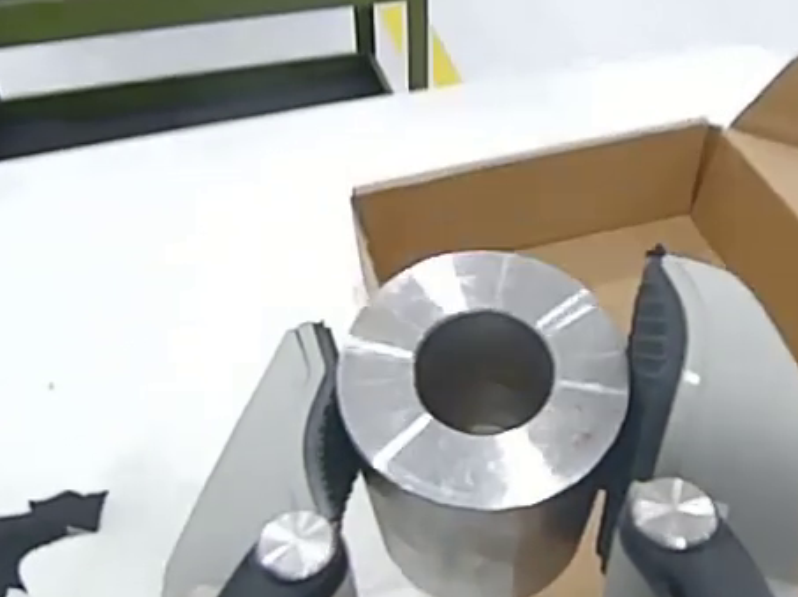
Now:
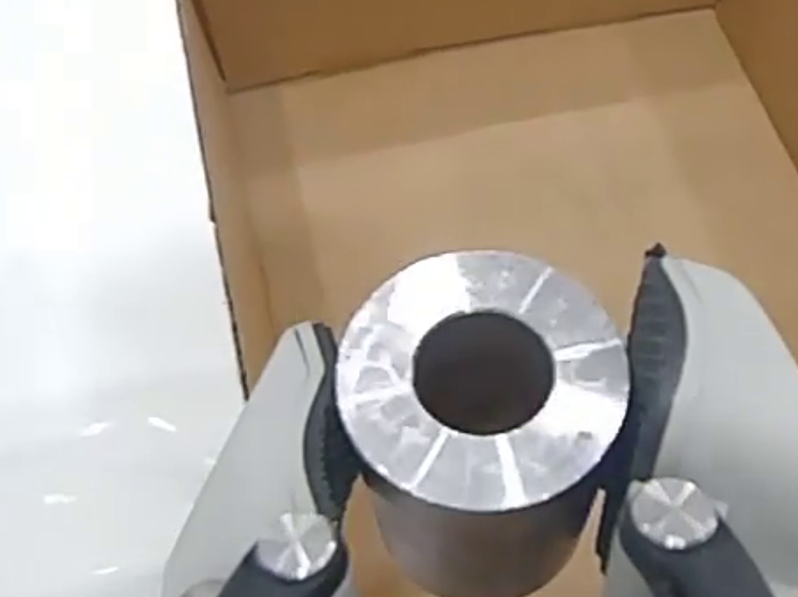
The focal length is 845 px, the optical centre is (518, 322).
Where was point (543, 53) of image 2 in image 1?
[576, 254]
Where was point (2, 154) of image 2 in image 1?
[214, 340]
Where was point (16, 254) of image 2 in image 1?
[231, 402]
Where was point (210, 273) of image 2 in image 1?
hidden
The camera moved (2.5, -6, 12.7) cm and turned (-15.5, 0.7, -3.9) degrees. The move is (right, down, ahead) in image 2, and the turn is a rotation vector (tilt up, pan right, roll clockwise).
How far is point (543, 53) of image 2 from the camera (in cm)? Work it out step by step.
Match in image 1: (576, 254)
Lens distortion: small
Without the rotation = (576, 254) rotated by (15.5, -0.7, 3.9) degrees = (582, 17)
Parallax in x = 582 - 543 = 39 px
Pixels from centre = 582 - 518 = 64 px
Depth = (focal length * move right - pixels from centre * move ahead) / parallax = (845 * 2.5 - 64 * 12.7) / 39 = (2112.5 - 812.8) / 39 = 1299.7 / 39 = 33.3 cm
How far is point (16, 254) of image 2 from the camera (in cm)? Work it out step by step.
Match in image 1: (231, 402)
Lens distortion: small
Without the rotation = (231, 402) rotated by (15.5, -0.7, 3.9) degrees = (218, 151)
Parallax in x = 218 - 16 = 202 px
Pixels from centre = 218 - 518 = -300 px
Depth = (focal length * move right - pixels from centre * move ahead) / parallax = (845 * 2.5 - (-300) * 12.7) / 202 = (2112.5 - (-3810)) / 202 = 5922.5 / 202 = 29.3 cm
